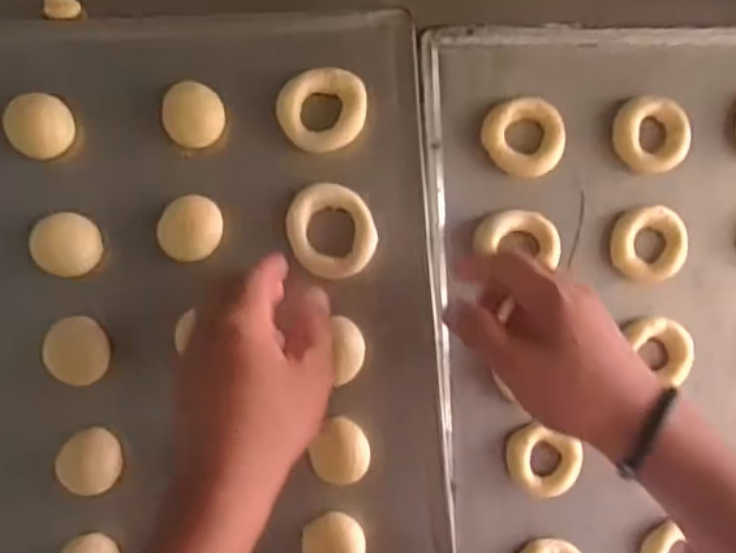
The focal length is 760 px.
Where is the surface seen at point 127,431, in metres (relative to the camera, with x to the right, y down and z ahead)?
(-0.167, 0.108, 0.536)

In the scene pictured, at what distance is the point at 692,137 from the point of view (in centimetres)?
54.6

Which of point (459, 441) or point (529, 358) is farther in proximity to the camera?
point (459, 441)

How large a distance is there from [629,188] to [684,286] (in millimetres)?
82

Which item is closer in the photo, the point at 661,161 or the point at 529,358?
the point at 529,358

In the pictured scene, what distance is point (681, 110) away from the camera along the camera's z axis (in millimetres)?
542

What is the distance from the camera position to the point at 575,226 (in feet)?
1.805

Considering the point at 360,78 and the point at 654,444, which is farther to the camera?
the point at 360,78

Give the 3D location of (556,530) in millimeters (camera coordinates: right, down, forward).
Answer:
(138, 186, 537)

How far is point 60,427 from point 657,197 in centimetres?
45.1

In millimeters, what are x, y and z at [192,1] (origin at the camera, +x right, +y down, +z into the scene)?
(-131, -206, 597)

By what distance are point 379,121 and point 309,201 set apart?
0.079m

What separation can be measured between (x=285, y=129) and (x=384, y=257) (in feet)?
0.362

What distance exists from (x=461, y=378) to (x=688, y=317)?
0.175 metres

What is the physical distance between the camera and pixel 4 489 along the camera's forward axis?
20.38 inches

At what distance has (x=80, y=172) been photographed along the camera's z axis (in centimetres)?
54.1

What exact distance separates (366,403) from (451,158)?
0.618ft

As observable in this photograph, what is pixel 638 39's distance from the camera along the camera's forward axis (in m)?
0.554

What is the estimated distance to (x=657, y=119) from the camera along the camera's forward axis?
1.792 feet

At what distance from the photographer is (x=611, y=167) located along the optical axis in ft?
1.817

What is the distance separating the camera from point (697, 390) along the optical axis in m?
0.546
